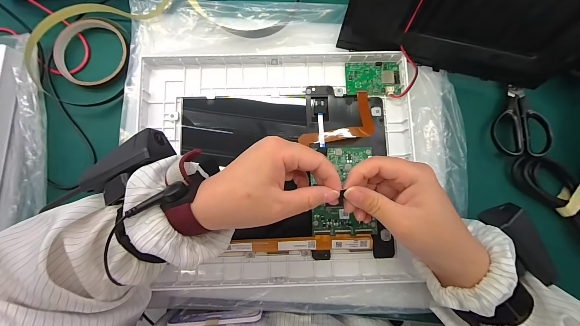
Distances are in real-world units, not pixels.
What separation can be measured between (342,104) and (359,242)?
0.16m

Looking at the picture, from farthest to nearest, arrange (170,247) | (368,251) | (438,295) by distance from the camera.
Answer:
(368,251), (438,295), (170,247)

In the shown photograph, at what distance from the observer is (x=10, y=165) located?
0.28 metres

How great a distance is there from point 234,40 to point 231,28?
0.02m

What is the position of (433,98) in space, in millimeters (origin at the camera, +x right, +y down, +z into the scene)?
(173, -78, 293)

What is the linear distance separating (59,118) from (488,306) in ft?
1.54

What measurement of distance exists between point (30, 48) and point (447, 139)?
496 mm

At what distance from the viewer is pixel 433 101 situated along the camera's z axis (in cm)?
29.2

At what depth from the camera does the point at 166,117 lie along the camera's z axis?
0.28 meters

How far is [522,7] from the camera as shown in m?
0.23

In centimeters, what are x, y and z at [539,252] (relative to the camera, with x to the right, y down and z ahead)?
(22.0, 7.9, 21.5)

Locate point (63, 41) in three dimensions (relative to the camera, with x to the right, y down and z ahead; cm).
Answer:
(-27.9, -15.0, 30.0)

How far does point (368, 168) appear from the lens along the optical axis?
187mm

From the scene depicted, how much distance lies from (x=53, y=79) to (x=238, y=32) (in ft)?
0.77

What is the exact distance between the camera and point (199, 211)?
0.17m

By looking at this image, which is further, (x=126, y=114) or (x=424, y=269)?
(x=126, y=114)

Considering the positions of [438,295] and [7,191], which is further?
[7,191]

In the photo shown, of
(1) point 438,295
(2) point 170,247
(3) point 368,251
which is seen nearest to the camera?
(2) point 170,247

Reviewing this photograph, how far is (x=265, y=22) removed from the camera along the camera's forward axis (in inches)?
11.33

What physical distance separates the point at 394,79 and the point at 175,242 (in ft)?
0.92

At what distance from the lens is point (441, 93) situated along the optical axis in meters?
0.29

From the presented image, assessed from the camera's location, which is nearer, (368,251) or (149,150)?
(149,150)

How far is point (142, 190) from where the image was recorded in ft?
0.55
